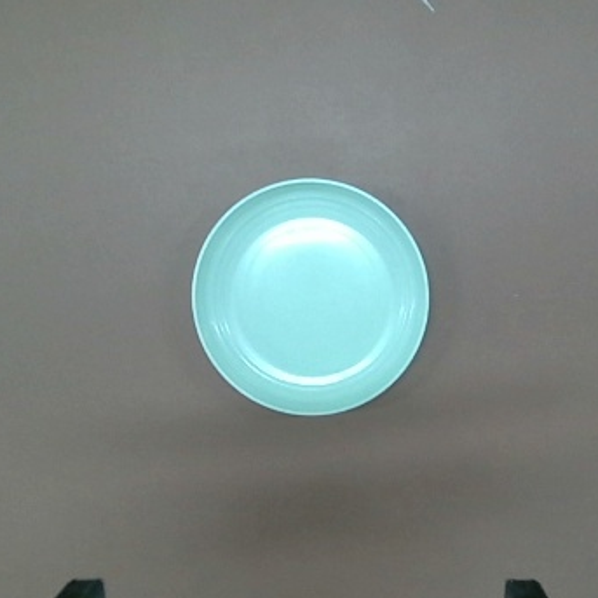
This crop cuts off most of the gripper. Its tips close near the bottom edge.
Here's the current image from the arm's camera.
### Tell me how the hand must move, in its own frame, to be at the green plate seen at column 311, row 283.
Left: 23 millimetres, up: 73 millimetres, forward: 423 millimetres.

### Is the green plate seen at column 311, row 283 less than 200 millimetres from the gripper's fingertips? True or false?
False.

